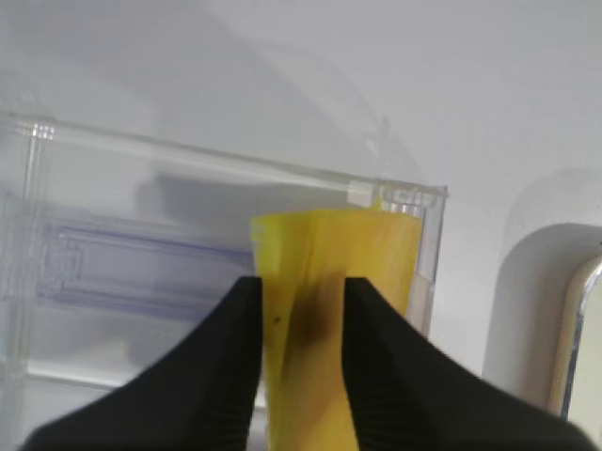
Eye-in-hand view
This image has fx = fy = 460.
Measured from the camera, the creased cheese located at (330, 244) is 13 cm away.
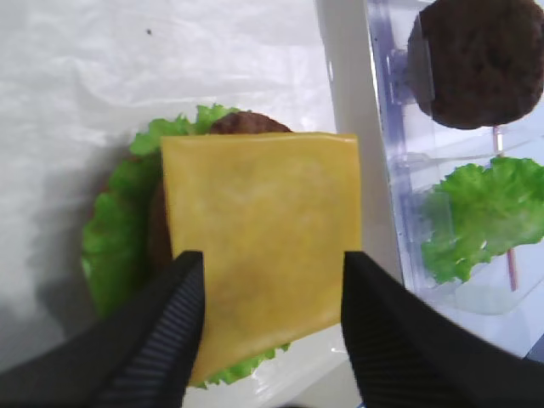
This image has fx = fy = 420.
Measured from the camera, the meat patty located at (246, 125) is 16 cm away.
